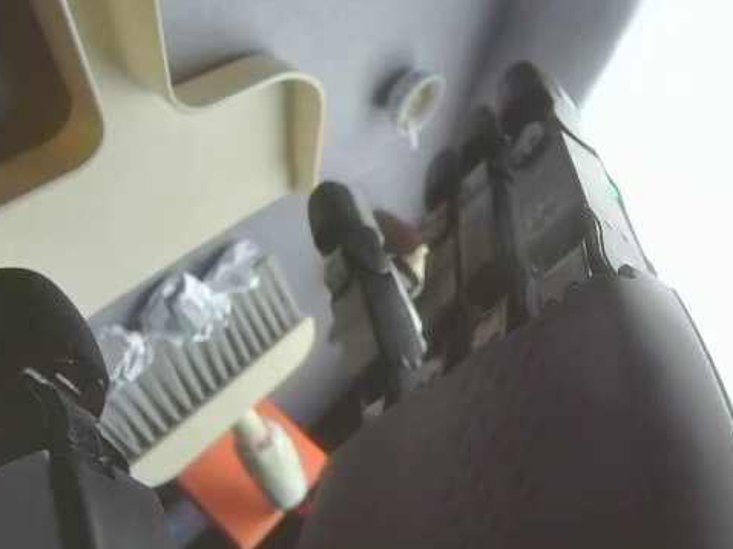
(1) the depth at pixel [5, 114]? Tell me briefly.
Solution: Maybe 165 millimetres.
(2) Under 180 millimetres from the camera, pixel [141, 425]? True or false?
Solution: false
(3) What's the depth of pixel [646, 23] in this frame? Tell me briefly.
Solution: 315 millimetres from the camera.
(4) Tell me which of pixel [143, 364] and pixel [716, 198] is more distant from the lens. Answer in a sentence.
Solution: It's pixel [716, 198].
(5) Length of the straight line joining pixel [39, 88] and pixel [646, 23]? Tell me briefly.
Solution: Somewhere around 336 millimetres.
